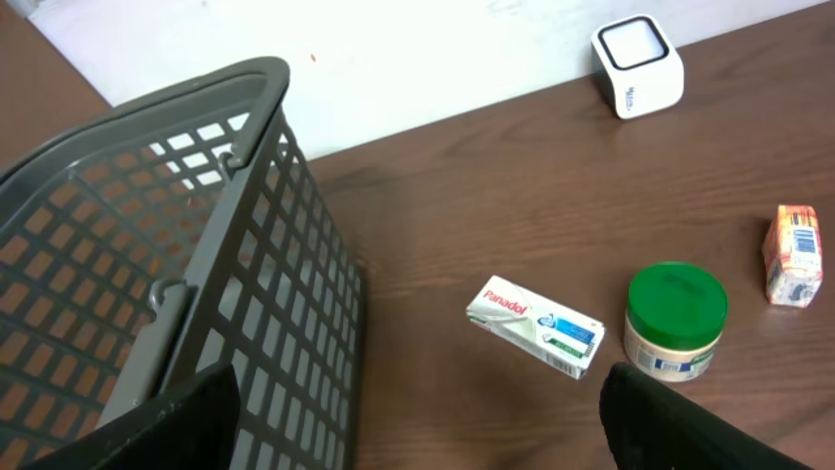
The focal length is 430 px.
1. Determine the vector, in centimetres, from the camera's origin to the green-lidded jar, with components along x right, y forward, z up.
(18.6, 30.6, -5.3)
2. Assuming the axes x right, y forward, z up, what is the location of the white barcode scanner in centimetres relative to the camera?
(28.2, 54.0, 21.6)
